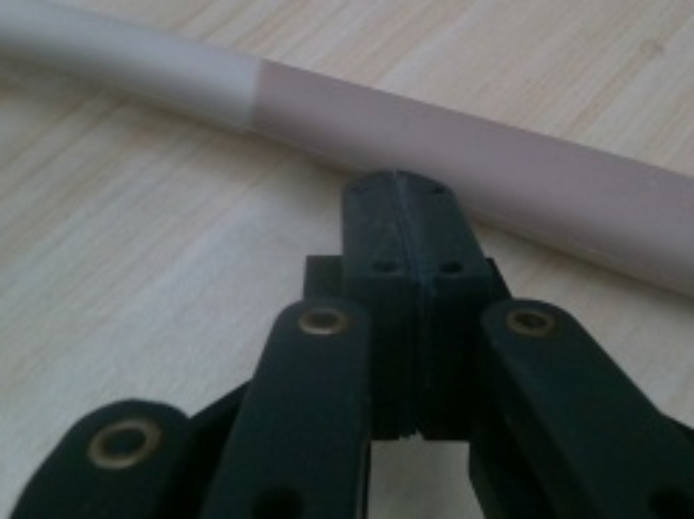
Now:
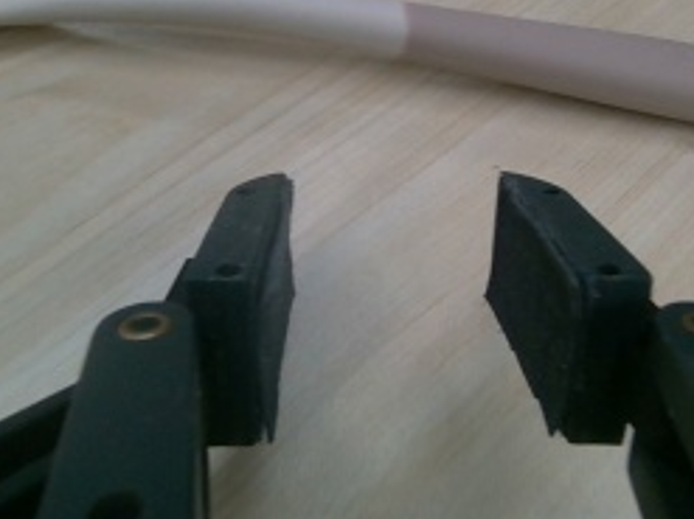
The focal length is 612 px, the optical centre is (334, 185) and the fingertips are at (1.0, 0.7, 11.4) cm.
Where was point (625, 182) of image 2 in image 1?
[583, 100]
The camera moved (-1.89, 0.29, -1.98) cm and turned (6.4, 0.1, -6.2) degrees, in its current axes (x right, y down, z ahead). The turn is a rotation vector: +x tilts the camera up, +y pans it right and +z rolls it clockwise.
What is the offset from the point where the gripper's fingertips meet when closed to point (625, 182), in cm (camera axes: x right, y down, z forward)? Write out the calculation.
Match in image 1: (583, 100)
Lens distortion: small
Corrected for the turn = (583, 100) rotated by (-6.4, -0.1, 6.2) degrees = (584, 196)
Parallax in x = 584 - 625 = -41 px
Pixels from centre = 584 - 334 = 250 px
Depth = (focal length × move right - pixels from centre × move ahead) / parallax = (612 × (-1.89) - 250 × (-1.98)) / (-41) = (-1156.68 - (-495)) / (-41) = -661.68 / (-41) = 16.1 cm
Right of the camera = (x - centre x) × depth / focal length = (625 - 334) × 16.1 / 612 = 7.7 cm
Down from the camera = (y - centre y) × depth / focal length = (182 - 185) × 16.1 / 612 = -0.1 cm
Offset = (right, down, depth) - fingertips = (7.7, -0.1, 16.1) - (1.0, 0.7, 11.4) = (6.7, -0.8, 4.7) cm
Is that point where the fingertips would close? no
